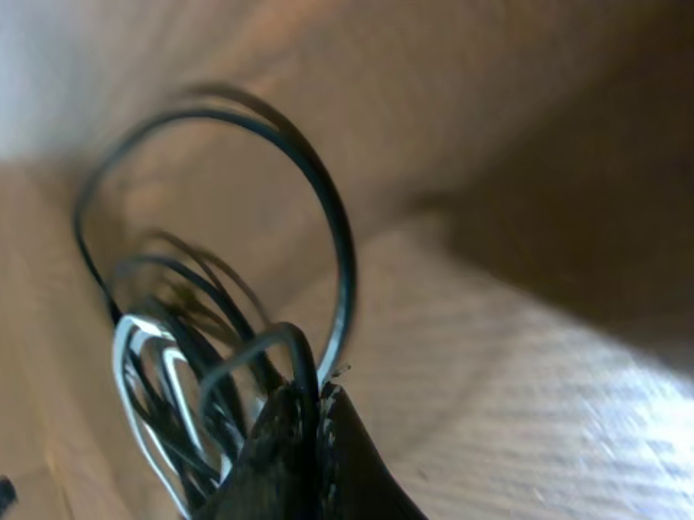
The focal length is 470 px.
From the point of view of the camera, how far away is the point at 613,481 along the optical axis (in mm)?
105

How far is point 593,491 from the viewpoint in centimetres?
10.9

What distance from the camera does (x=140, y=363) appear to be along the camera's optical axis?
27.1cm

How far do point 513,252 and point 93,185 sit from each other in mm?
280

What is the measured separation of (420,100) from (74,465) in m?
0.793

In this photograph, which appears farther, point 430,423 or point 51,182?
point 51,182

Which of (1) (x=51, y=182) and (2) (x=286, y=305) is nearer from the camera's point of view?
(2) (x=286, y=305)

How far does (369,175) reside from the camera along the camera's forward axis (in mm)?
130

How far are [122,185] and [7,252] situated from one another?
1.658 ft

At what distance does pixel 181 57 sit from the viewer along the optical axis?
0.590 feet

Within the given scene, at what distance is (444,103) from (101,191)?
25.1 centimetres

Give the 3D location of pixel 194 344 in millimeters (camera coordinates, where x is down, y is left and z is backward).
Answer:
(42, 75, -225)

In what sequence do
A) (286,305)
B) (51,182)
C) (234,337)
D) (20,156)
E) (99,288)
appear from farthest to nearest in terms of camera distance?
(20,156) → (51,182) → (99,288) → (234,337) → (286,305)

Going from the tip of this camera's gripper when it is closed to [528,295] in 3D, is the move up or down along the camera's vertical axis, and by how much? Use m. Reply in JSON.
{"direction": "up", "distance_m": 0.027}

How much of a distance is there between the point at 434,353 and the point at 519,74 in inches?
2.81

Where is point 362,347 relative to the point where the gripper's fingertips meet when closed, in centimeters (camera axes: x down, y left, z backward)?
(-0.7, -1.5, -5.5)

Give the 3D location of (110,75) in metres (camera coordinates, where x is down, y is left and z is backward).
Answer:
(-0.096, 0.123, -0.232)

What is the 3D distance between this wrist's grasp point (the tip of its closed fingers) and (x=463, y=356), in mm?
50

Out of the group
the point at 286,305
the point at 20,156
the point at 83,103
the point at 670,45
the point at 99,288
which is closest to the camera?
the point at 670,45

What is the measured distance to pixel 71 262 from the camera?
15.06 inches

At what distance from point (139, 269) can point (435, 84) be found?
221 millimetres

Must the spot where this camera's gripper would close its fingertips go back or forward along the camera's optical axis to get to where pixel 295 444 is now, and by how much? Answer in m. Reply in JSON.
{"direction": "back", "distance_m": 0.026}

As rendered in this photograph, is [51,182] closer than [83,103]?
No

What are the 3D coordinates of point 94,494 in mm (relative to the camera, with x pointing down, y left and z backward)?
(322, 344, -606)

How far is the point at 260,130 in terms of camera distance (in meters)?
0.157

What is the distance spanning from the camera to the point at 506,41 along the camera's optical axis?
96 millimetres

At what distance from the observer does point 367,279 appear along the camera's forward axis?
140 millimetres
